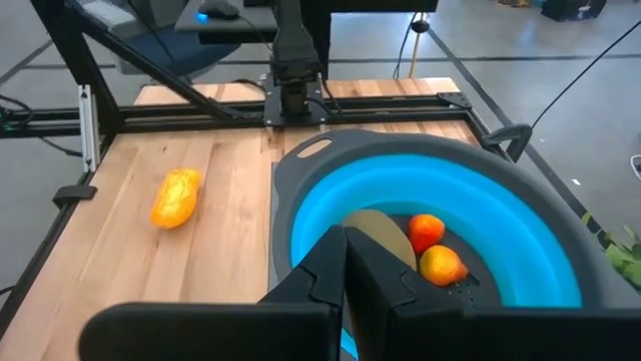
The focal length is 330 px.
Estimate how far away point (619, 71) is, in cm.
268.0
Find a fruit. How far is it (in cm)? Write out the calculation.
Location: (444, 271)
Opposite edges: (426, 251), (456, 281)
Apparent size = sqrt((456 - 426)^2 + (281 - 251)^2) = 42 px
Real size: about 3.3 cm
Distance = focal length * real size / apparent size = 330 * 3.3 / 42 = 25.9 cm
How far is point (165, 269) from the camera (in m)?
0.437
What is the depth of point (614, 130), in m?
2.107
